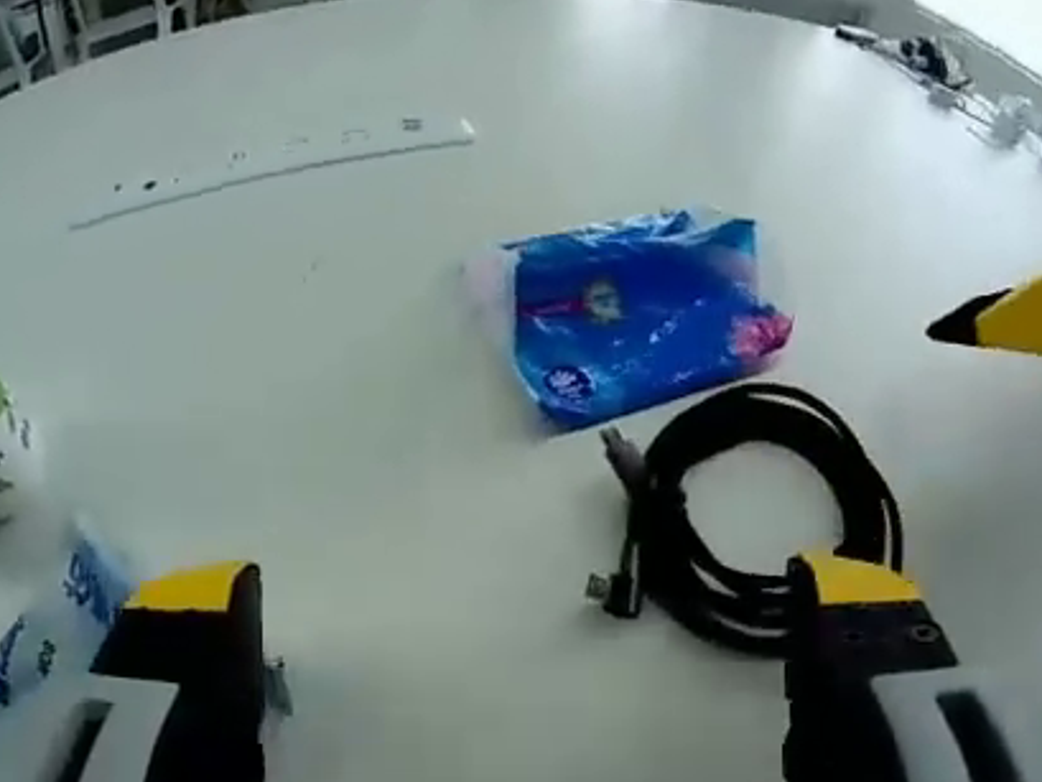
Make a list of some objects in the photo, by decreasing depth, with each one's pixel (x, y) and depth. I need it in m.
white power strip: [301, 151]; 0.339 m
blue white plastic wrapper: [612, 319]; 0.228 m
black coiled cable: [663, 559]; 0.153 m

